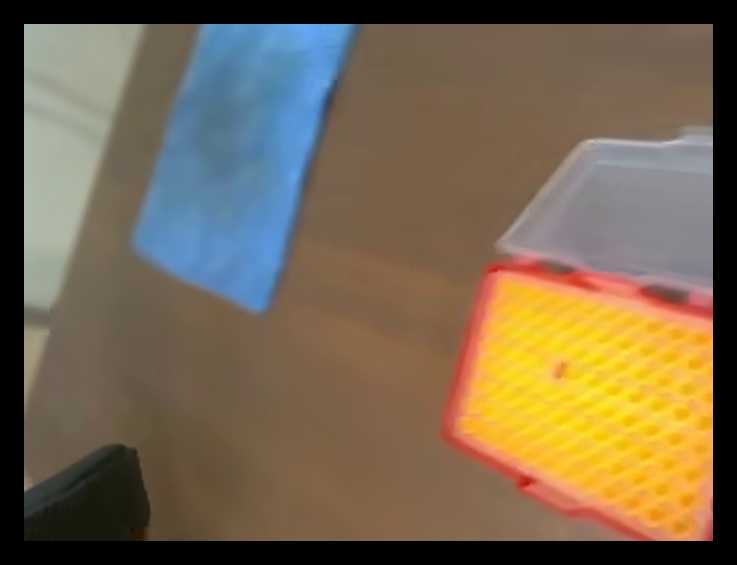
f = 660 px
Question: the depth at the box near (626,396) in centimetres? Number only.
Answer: 23.8

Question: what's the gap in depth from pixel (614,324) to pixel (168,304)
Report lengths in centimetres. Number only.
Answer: 42.1

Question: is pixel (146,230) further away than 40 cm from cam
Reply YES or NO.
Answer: YES.

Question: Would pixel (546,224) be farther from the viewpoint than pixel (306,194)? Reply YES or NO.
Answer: NO.

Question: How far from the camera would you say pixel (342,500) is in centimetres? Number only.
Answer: 42.7

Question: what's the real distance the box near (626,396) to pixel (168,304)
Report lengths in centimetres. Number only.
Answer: 51.9

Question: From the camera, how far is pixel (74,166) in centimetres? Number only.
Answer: 167.1

